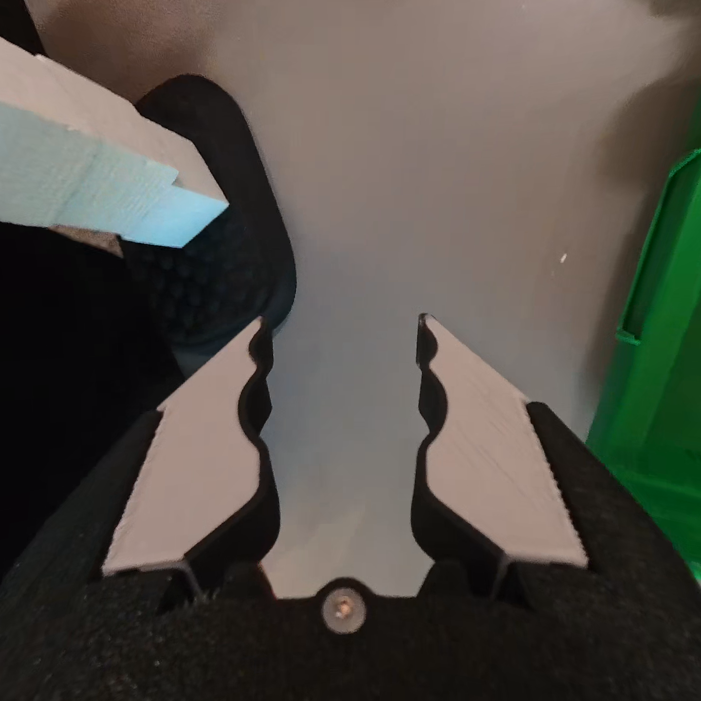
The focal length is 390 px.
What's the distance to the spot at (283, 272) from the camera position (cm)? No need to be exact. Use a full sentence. Seen from the camera, the spot at (283, 272) lies at a depth of 26 cm.
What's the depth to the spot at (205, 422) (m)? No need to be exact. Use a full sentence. The estimated depth of the spot at (205, 422) from the camera is 0.09 m.
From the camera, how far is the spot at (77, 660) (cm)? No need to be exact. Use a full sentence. The camera sees the spot at (77, 660) at a depth of 5 cm.
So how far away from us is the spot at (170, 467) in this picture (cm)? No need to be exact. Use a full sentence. From the lens, the spot at (170, 467) is about 8 cm away.
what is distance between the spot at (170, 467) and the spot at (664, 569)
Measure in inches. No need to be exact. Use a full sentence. The vector from the spot at (170, 467) to the spot at (664, 569) has a length of 3 in.
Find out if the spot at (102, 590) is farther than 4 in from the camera no
